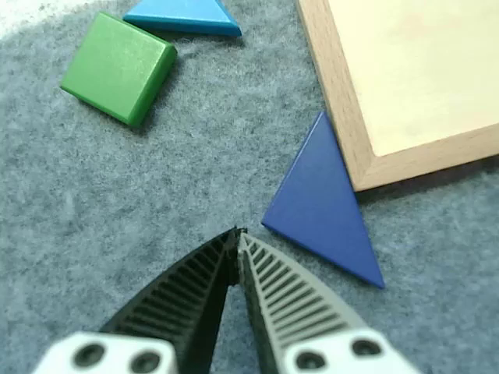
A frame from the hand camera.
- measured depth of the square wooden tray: 12.8 centimetres
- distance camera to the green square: 13.6 centimetres
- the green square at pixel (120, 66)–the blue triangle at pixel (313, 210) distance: 9.1 centimetres
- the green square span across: 3.5 centimetres
